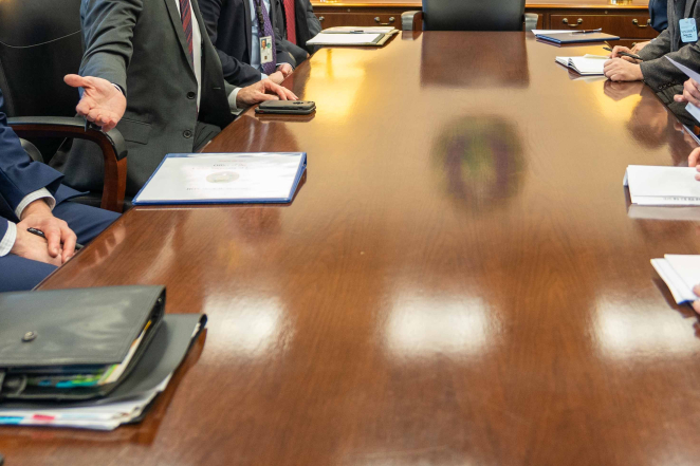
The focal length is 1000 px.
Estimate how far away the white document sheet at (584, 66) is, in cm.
381.8
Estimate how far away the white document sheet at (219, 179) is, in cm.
197.2
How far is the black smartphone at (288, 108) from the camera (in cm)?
285.9
